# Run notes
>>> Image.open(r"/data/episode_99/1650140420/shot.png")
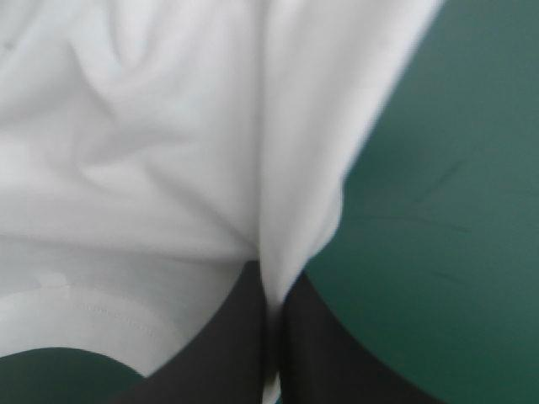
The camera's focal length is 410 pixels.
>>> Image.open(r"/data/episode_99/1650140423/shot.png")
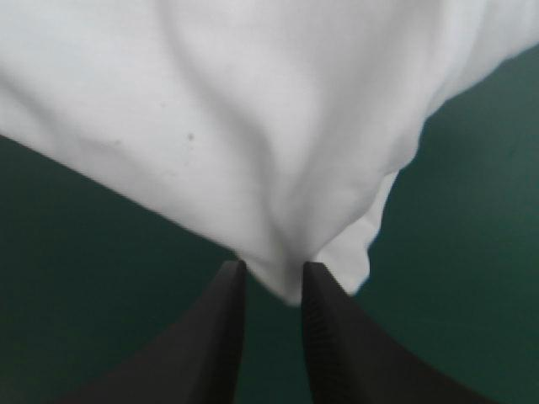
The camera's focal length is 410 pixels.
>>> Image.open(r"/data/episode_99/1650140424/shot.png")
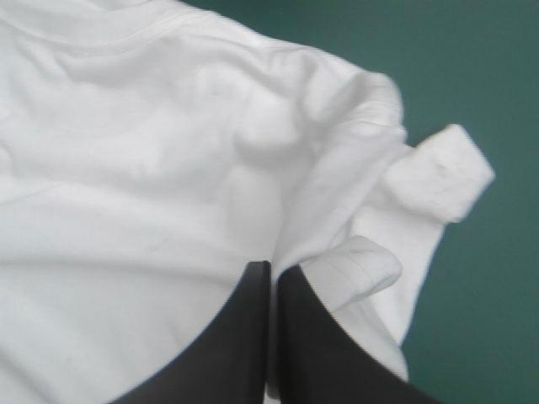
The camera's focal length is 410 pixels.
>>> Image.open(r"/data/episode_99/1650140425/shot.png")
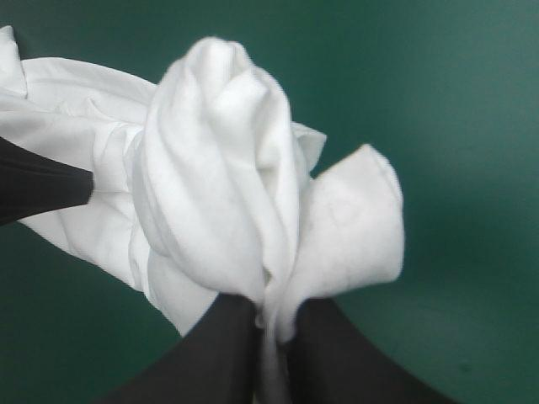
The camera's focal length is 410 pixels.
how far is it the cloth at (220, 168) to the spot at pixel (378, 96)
153 mm

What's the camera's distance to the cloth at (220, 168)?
98 mm

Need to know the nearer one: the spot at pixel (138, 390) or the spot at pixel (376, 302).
the spot at pixel (138, 390)

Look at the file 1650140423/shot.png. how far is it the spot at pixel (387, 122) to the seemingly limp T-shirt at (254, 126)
49 mm

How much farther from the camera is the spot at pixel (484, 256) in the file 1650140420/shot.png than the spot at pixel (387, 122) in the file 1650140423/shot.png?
34 mm

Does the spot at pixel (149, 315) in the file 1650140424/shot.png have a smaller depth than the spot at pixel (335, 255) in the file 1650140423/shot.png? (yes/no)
no

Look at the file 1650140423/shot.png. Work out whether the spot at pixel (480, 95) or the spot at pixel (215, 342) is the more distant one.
the spot at pixel (480, 95)

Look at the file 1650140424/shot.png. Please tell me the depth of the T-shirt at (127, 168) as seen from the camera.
263 mm

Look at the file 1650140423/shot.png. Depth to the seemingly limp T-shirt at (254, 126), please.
157 mm

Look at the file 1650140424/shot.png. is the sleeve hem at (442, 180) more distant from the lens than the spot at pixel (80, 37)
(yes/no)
no

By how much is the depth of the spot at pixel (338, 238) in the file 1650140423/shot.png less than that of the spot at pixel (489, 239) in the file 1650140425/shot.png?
43 mm

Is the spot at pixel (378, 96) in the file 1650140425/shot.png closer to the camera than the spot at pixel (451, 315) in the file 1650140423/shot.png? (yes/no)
no

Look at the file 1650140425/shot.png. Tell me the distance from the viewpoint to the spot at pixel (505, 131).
198 mm

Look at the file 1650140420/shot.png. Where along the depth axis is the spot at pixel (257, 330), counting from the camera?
84 mm

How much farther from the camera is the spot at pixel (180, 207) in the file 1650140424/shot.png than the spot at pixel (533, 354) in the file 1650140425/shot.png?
68 mm

